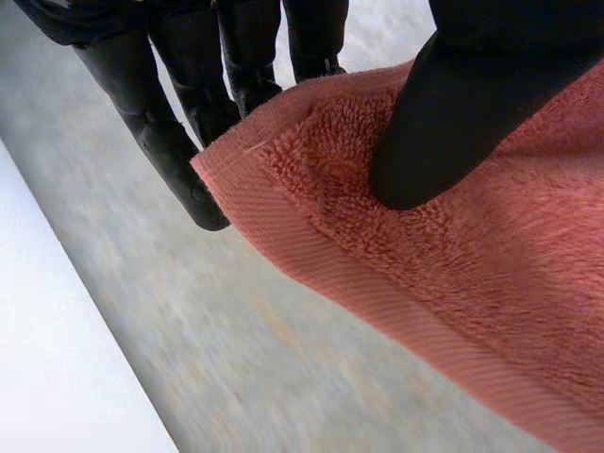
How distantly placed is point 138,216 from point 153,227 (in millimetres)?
41

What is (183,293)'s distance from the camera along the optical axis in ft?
1.994

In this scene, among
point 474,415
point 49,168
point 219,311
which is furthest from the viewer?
point 49,168

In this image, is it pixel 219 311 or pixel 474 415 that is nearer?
pixel 474 415

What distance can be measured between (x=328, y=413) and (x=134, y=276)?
0.392m

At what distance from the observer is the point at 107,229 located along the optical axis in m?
0.672

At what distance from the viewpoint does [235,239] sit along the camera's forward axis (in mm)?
604

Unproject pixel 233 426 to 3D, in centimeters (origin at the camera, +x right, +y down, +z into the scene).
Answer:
(-10.1, 28.6, 53.6)

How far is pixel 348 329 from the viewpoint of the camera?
53.2 cm

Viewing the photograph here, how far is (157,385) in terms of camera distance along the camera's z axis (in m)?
0.583

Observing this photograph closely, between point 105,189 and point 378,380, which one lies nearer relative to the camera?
point 378,380

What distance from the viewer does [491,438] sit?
45.8 centimetres

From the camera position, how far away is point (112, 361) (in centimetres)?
59.7

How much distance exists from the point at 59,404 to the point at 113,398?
72 mm

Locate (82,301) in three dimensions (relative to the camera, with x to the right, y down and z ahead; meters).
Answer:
(-0.380, 0.124, 0.635)

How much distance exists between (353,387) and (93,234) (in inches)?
20.73

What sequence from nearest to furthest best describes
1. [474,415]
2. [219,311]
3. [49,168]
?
[474,415] → [219,311] → [49,168]

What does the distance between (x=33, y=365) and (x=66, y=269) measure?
7.49 inches

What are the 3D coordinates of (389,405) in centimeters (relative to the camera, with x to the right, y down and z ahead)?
(11.6, 23.5, 49.3)

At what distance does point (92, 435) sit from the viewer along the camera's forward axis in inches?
20.00

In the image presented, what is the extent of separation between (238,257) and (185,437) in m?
0.282

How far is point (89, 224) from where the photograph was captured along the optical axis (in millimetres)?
684

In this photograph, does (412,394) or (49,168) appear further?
(49,168)
